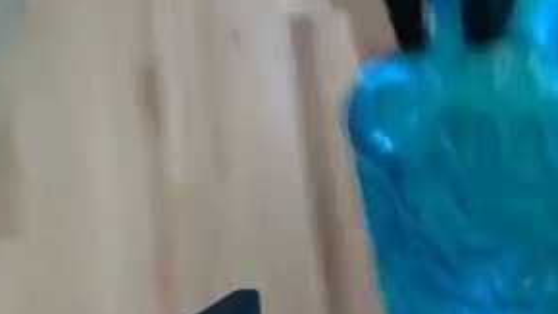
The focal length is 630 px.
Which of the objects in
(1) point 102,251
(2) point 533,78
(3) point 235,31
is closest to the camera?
(2) point 533,78

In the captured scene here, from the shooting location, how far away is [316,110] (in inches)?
16.56

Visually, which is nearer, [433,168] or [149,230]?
[433,168]

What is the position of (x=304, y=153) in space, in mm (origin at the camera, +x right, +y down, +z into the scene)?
(18, -2, 411)

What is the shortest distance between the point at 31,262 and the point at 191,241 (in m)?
0.098

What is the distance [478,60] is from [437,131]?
1.4 centimetres

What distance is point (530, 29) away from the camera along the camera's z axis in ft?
0.333

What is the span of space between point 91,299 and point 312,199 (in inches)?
5.82

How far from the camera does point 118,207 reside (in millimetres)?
410

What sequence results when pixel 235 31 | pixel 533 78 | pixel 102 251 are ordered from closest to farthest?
pixel 533 78
pixel 102 251
pixel 235 31

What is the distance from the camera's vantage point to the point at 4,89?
44.9 cm

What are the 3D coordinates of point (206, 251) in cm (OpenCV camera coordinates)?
(-4.3, 5.9, 39.4)

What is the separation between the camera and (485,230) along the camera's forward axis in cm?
10.2

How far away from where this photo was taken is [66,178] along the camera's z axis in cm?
42.1

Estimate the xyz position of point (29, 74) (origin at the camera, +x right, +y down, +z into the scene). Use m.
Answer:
(-0.166, -0.055, 0.451)

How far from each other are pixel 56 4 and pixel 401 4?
41.4 cm

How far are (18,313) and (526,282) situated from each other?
356 mm

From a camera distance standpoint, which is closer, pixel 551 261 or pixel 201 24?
pixel 551 261

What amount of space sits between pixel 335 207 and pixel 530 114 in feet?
0.975

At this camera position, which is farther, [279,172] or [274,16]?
[274,16]

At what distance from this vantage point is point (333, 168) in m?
0.405

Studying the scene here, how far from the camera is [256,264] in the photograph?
15.25 inches

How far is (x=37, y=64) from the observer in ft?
1.487
